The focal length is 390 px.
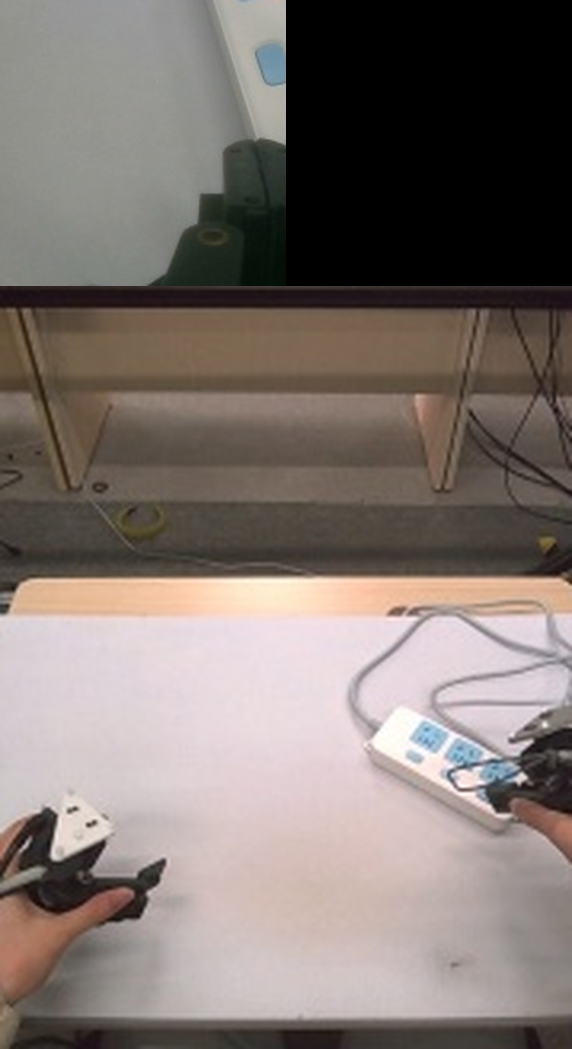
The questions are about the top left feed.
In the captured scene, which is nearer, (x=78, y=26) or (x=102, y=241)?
(x=102, y=241)

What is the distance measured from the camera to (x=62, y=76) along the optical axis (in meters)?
0.204

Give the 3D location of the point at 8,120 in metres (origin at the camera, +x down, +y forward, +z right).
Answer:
(-0.011, 0.203, -0.062)

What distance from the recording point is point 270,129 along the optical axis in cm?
14.4

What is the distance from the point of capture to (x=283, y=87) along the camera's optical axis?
14.8 centimetres

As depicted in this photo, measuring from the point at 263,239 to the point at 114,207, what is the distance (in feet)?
0.362

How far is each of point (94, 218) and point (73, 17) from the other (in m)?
0.104

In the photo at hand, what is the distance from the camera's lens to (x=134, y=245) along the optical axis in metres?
0.172

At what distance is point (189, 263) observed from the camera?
6.3cm

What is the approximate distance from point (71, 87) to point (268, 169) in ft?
0.438

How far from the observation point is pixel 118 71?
0.650 feet

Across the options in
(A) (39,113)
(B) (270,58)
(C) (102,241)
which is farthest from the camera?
(A) (39,113)

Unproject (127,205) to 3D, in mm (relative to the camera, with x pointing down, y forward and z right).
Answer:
(28, 178, -6)

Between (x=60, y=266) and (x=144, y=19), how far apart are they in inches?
4.88

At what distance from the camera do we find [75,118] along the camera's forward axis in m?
0.196

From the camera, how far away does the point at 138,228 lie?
6.84 inches

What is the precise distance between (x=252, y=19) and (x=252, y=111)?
0.042m

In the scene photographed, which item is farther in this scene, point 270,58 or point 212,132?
point 212,132

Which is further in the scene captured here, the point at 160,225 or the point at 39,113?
the point at 39,113

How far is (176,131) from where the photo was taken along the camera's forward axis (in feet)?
0.599

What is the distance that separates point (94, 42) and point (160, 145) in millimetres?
65

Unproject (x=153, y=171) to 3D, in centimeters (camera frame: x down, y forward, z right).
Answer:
(1.3, 18.0, 0.5)

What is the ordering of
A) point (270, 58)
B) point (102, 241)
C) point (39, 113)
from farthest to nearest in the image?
point (39, 113) > point (102, 241) > point (270, 58)
